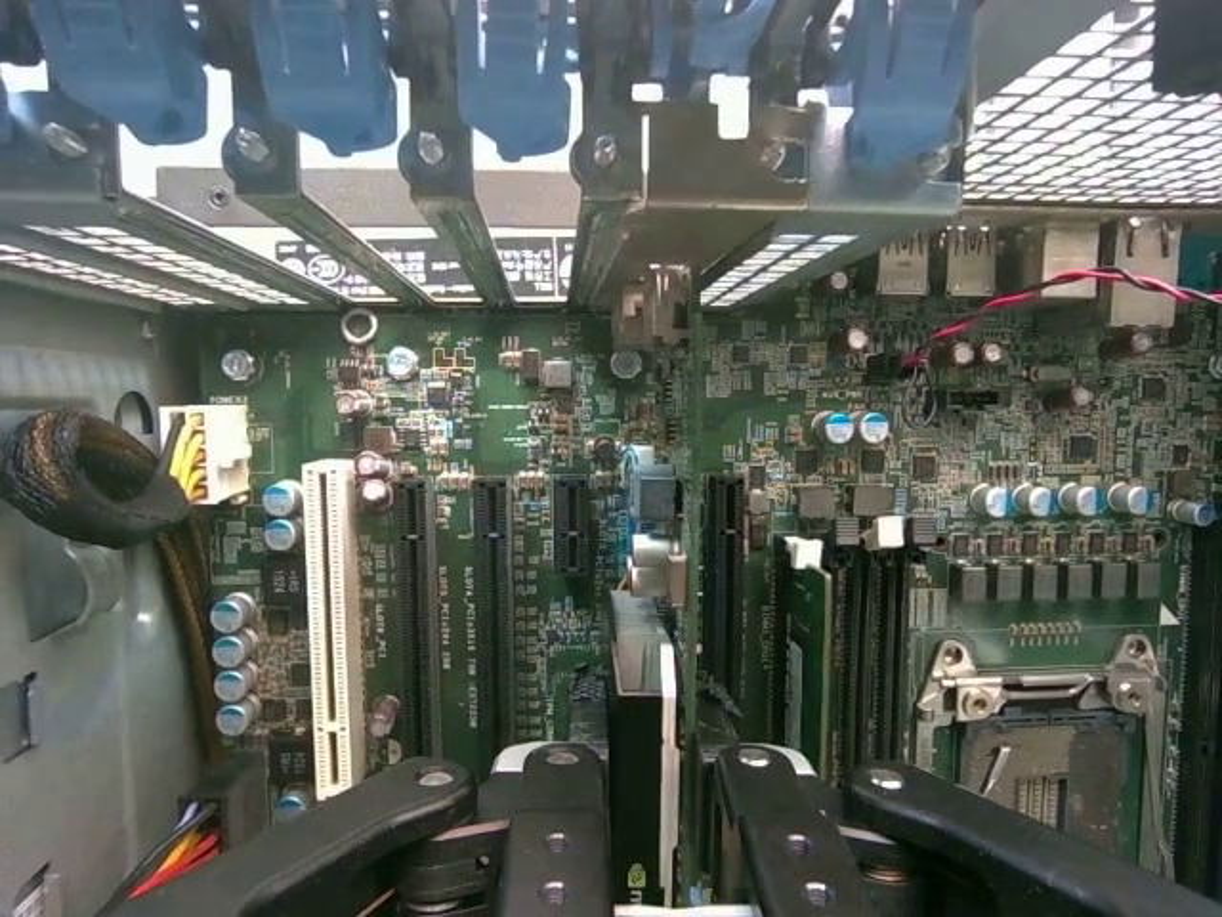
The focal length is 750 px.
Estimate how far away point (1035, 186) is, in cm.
15.5
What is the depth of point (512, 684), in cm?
20.5
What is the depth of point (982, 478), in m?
0.210
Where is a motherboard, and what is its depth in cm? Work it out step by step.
Pixel: (760, 526)
Edge pixels: (212, 622), (1189, 562)
Size in the image = √((1189 - 212)² + (622 - 562)²) = 979 px
Real size ≈ 27.4 cm
Depth = focal length · real size / size in the image = 750 · 27.4 / 979 = 21.0 cm
